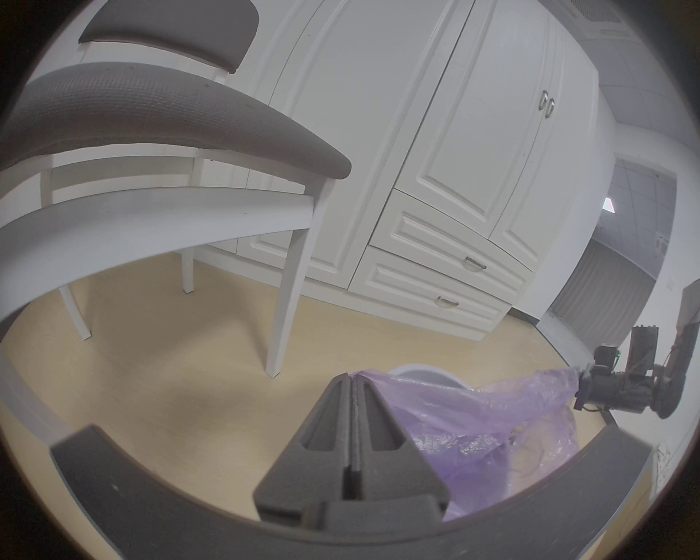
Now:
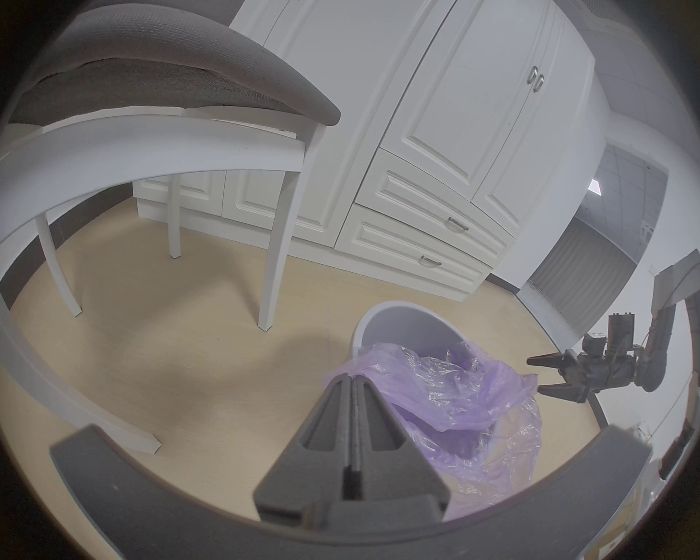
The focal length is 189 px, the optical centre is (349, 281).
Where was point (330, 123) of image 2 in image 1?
[340, 177]
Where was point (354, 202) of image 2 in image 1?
[369, 244]
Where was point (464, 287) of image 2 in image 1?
[482, 326]
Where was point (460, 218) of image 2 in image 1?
[478, 257]
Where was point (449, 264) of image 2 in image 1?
[466, 303]
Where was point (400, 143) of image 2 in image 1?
[415, 183]
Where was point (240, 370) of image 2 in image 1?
[245, 417]
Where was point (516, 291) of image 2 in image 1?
[536, 322]
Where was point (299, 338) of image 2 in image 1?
[307, 387]
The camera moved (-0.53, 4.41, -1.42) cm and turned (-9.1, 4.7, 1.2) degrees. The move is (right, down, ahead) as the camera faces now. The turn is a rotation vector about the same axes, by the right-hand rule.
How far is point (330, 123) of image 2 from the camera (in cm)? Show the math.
In image 1: (340, 177)
Lens distortion: too large to triangulate
Depth ≈ 17.9 cm
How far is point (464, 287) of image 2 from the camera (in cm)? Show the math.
In image 1: (482, 326)
Lens distortion: too large to triangulate
Depth ≈ 88.6 cm
